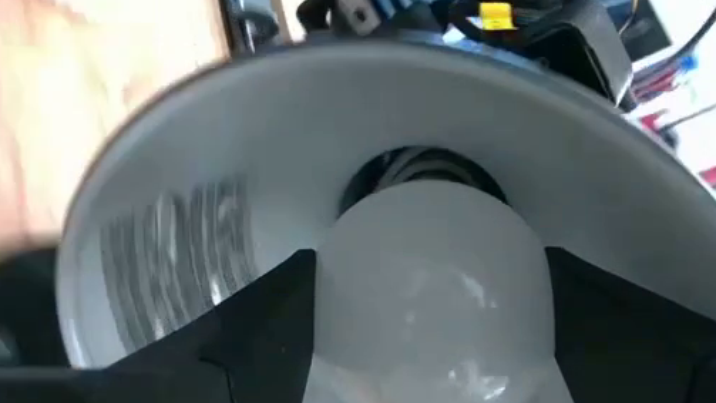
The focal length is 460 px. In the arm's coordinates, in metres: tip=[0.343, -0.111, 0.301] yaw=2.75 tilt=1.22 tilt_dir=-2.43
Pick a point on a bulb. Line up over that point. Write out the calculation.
Bulb: at (430, 306)
Going straight down, the gripper lands at: (433, 268)
Offset right in the image ≈ -0.011 m
Offset up in the image ≈ -0.014 m
Image right, in the arm's axes = (cos(yaw), sin(yaw)) = (cos(2.75), sin(2.75)) = (-0.924, 0.382)
Image up, in the arm's axes = (-sin(yaw), cos(yaw)) = (-0.382, -0.924)
Move = offset right × image right + offset up × image up = -0.011 × (-0.924, 0.382) + (-0.014) × (-0.382, -0.924) = (0.016, 0.009) m
New position = tip + move = (0.343, -0.111) + (0.016, 0.009) = (0.359, -0.102) m
Length of the move = √(0.016² + 0.009²) = 0.018 m
Lined up already (within 0.02 m)? 0.018 < 0.02, so yes
